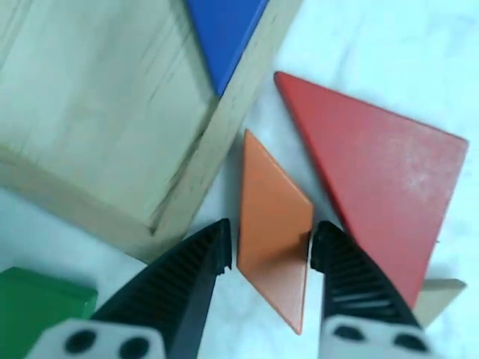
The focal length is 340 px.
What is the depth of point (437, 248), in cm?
12.9
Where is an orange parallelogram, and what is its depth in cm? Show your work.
Location: (272, 238)
Edges: (239, 229), (312, 234)
Size in pixels = √((312 - 239)² + (234 - 229)²) = 73 px
True size ≈ 2.6 cm
Depth = focal length · true size / size in pixels = 340 · 2.6 / 73 = 12.1 cm
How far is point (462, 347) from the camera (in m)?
0.135
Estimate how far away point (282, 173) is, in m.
0.116
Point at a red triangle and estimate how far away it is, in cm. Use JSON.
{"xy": [374, 172], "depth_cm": 11.7}
